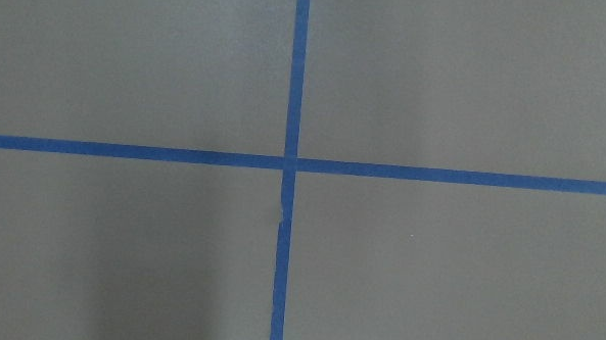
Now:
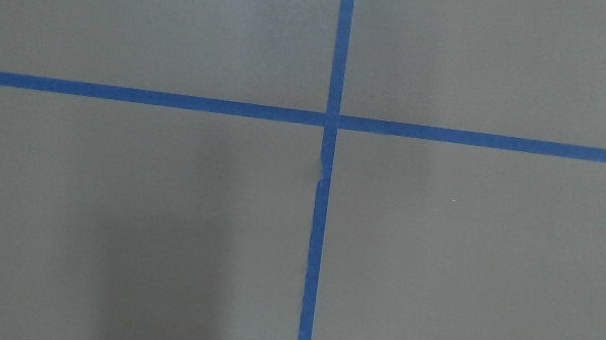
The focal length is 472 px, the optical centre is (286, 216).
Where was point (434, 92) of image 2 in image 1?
[387, 132]
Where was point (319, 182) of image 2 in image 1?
[281, 223]
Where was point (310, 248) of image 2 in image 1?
[275, 287]
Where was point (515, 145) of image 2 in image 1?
[467, 178]
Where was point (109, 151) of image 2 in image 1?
[79, 204]
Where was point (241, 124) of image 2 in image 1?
[204, 171]
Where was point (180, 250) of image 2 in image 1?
[150, 295]
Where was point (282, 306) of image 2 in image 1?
out of view
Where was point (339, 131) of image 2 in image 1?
[298, 173]
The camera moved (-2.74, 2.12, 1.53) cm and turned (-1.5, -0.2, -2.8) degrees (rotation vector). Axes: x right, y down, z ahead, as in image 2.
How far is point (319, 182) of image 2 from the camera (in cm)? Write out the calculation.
Match in image 1: (281, 223)
Lens distortion: small
Corrected for the turn = (281, 223) rotated by (1.5, 0.2, 2.8) degrees = (283, 210)
Parallax in x = 283 - 319 = -36 px
Pixels from centre = 283 - 286 = -3 px
Depth = (focal length × move right - pixels from centre × move ahead) / parallax = (472 × (-2.74) - (-3) × 1.53) / (-36) = (-1293.28 - (-4.59)) / (-36) = -1288.69 / (-36) = 35.8 cm
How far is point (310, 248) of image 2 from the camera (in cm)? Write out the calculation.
Match in image 1: (275, 287)
Lens distortion: small
Corrected for the turn = (275, 287) rotated by (1.5, 0.2, 2.8) degrees = (274, 274)
Parallax in x = 274 - 310 = -36 px
Pixels from centre = 274 - 286 = -12 px
Depth = (focal length × move right - pixels from centre × move ahead) / parallax = (472 × (-2.74) - (-12) × 1.53) / (-36) = (-1293.28 - (-18.36)) / (-36) = -1274.92 / (-36) = 35.4 cm
